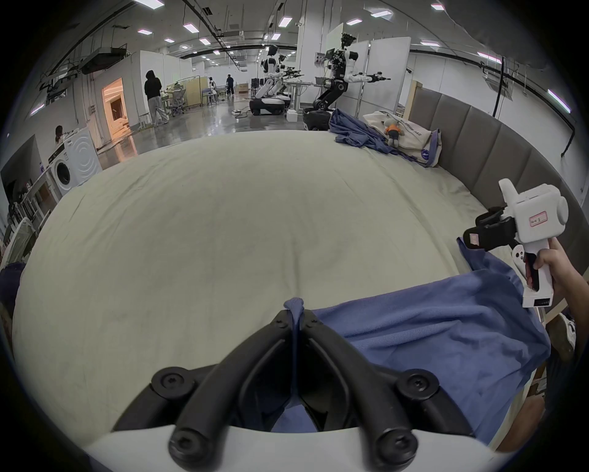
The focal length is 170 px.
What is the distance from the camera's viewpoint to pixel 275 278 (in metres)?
0.191

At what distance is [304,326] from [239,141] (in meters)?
0.586

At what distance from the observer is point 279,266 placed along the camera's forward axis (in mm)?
202

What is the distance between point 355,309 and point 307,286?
58 millimetres

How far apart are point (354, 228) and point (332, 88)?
2.365 metres

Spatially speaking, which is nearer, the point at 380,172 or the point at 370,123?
the point at 380,172

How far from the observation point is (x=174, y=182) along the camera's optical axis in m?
0.322

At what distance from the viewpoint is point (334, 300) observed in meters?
0.177

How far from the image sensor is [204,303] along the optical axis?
0.530 ft

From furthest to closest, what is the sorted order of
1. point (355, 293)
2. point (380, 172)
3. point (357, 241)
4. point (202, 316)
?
point (380, 172) > point (357, 241) > point (355, 293) > point (202, 316)

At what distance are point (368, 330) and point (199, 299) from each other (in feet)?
0.575

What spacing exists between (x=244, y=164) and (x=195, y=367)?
0.393 metres

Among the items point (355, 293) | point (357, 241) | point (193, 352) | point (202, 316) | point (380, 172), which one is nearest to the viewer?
point (193, 352)

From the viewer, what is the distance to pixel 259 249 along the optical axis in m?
0.216

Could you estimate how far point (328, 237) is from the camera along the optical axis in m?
0.238

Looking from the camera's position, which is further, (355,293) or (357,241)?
(357,241)

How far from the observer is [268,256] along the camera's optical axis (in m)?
0.211

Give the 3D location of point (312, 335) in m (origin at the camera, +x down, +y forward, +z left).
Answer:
(0.048, 0.076, -0.009)

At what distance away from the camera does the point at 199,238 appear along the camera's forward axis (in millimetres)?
221

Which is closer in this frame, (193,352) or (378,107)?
(193,352)

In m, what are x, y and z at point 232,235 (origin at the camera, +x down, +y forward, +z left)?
(-0.002, 0.229, 0.085)

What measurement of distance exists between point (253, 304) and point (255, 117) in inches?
144.06

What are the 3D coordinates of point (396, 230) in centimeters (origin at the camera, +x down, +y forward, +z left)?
(-1.0, 26.0, -17.0)
